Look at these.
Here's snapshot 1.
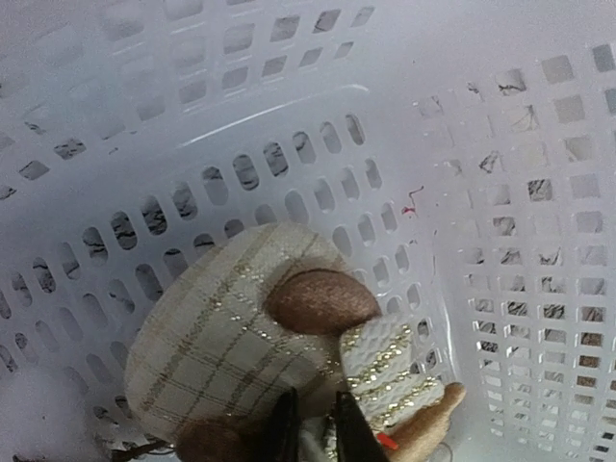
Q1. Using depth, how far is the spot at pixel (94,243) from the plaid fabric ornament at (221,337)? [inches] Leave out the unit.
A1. 1.8

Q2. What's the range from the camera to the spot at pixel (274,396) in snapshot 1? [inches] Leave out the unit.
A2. 2.8

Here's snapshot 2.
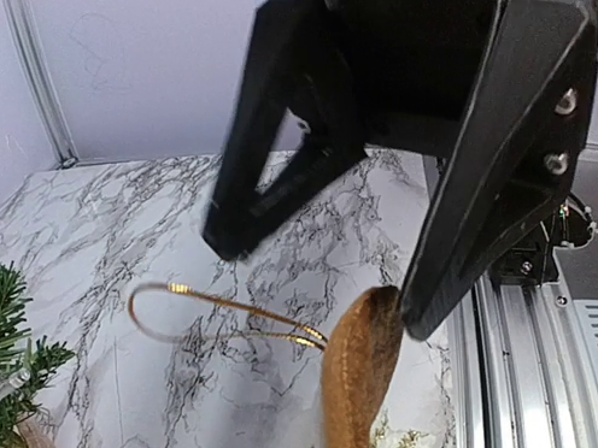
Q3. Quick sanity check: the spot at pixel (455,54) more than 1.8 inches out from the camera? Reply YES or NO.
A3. YES

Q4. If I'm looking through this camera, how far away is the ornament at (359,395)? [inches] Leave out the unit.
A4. 3.0

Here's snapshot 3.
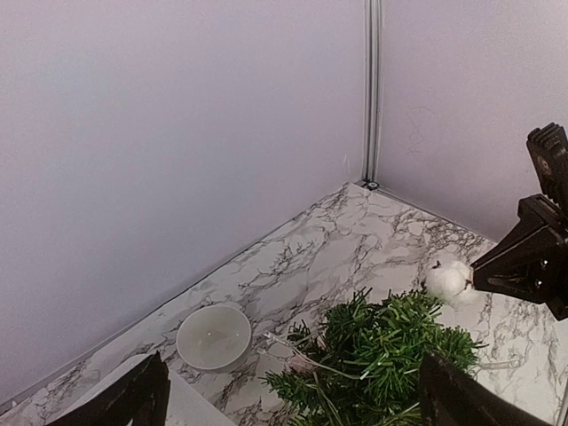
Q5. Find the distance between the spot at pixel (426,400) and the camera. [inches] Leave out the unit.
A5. 3.2

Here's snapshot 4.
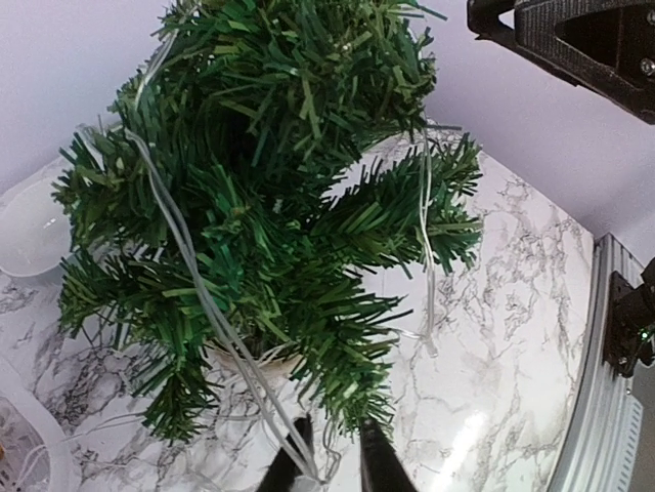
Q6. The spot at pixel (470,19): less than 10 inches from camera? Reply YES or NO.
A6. YES

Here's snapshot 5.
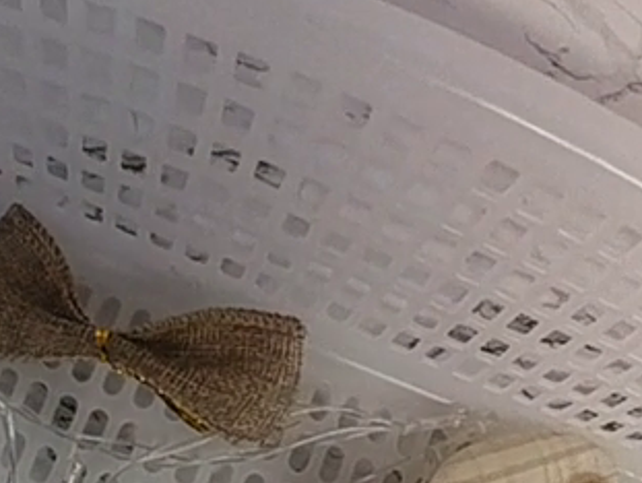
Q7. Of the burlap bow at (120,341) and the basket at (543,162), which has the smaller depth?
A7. basket

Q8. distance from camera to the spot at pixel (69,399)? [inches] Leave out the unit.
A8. 7.3

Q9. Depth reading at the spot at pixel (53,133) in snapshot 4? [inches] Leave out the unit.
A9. 13.3

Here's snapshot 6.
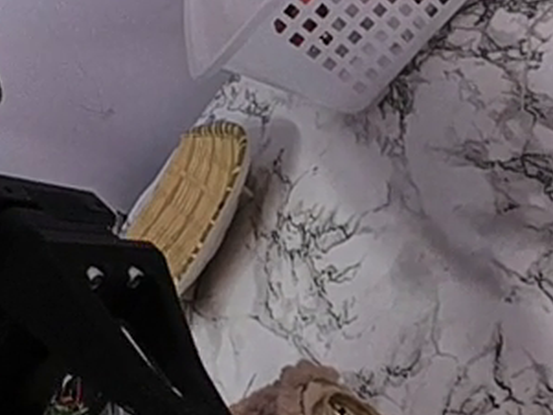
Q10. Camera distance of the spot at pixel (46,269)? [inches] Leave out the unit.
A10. 5.9

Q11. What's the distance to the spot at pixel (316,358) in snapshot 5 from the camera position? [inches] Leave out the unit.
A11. 8.0

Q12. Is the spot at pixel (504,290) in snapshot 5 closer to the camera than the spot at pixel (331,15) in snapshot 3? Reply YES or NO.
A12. YES

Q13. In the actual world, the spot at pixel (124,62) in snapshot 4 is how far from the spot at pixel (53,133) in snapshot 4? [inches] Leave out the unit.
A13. 5.4

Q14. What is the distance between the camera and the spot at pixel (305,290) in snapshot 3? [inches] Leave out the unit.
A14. 22.0

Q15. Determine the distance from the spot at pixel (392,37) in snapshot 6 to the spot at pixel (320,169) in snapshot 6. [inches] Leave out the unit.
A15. 3.9

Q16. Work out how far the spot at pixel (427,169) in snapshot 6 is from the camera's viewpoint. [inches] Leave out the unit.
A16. 12.4

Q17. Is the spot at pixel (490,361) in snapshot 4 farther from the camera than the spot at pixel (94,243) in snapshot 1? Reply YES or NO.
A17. YES

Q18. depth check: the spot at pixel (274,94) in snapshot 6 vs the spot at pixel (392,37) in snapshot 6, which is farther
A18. spot at pixel (274,94) in snapshot 6

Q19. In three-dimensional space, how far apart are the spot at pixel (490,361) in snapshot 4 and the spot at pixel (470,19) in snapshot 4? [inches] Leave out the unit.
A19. 12.5

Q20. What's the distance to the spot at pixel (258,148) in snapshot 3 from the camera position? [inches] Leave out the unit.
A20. 23.3

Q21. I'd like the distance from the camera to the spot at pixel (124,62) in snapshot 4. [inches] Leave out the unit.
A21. 14.5

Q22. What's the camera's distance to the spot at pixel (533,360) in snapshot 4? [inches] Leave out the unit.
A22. 13.2

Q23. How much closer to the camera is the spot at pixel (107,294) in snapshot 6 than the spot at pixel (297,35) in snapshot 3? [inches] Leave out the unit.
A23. 14.0

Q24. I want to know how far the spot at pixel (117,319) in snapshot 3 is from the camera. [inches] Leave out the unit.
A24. 19.5

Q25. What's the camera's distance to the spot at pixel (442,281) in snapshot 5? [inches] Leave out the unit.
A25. 6.7

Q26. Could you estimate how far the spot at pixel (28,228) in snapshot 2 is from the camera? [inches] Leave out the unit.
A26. 20.4

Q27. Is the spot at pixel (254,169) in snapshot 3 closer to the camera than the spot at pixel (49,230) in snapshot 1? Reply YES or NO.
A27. NO

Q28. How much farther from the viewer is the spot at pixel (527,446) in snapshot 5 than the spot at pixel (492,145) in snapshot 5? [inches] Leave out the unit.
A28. 2.6

